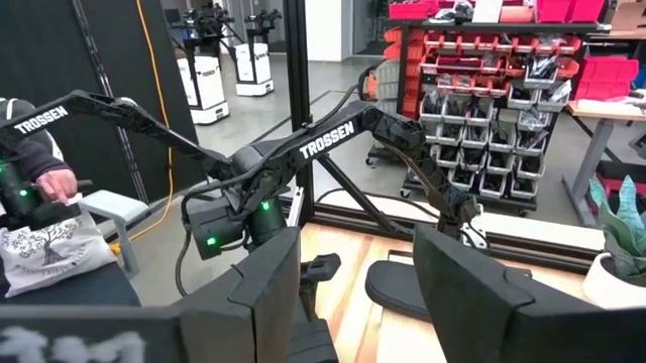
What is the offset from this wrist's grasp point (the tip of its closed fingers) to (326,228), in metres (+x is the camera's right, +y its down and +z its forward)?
(-0.006, 0.099, 0.752)

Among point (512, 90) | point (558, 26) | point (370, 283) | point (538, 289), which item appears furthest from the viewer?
point (512, 90)

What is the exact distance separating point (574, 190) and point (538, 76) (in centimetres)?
104.1

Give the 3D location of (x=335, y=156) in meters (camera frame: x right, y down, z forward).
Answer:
(0.111, -0.272, 3.298)

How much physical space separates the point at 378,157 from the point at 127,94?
2.107 metres

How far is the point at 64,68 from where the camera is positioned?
6.021ft

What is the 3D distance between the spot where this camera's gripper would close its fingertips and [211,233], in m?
0.373

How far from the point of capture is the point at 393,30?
2.569m

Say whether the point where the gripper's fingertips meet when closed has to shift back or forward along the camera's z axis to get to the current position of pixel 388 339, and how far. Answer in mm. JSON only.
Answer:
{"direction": "forward", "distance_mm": 307}

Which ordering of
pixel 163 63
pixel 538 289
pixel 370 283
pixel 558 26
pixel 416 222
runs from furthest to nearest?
pixel 163 63 → pixel 558 26 → pixel 416 222 → pixel 370 283 → pixel 538 289

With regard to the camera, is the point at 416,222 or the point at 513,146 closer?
the point at 416,222

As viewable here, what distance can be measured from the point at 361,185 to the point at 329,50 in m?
3.902

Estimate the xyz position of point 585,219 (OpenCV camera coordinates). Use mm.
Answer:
(1741, 237, 2148)

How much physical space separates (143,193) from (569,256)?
2541 millimetres

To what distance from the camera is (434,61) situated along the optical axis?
2224 mm

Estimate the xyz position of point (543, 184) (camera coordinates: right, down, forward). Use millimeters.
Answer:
(1811, 2, 2673)

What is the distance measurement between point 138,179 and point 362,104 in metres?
2.321

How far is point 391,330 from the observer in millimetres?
427

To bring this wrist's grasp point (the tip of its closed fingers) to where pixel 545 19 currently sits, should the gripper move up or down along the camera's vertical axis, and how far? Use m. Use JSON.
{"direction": "up", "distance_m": 0.935}

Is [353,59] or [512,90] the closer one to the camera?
[512,90]

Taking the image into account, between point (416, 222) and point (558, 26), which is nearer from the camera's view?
point (416, 222)

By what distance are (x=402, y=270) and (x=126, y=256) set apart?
3.638 ft

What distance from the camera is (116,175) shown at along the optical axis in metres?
2.224

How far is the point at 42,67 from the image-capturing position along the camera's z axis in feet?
5.776

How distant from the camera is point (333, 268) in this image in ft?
1.512

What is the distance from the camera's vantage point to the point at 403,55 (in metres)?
2.517

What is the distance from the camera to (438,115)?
2.226 metres
